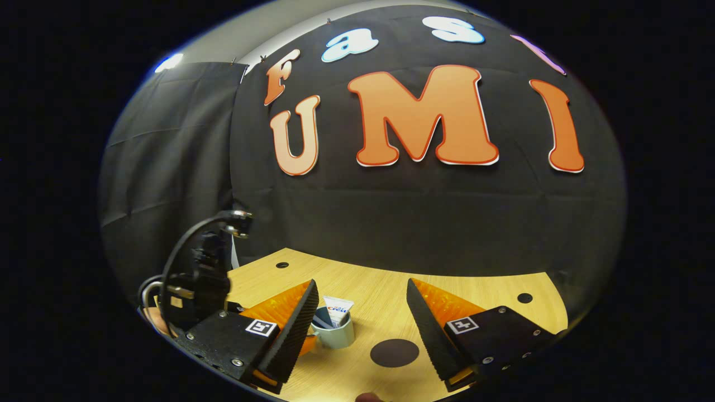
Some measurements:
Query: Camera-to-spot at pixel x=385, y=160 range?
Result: roughly 42.2 cm
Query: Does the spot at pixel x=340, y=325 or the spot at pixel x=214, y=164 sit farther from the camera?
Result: the spot at pixel x=214, y=164
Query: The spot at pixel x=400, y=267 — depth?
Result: roughly 50.4 cm
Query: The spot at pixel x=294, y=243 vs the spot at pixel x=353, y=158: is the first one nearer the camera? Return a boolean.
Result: false
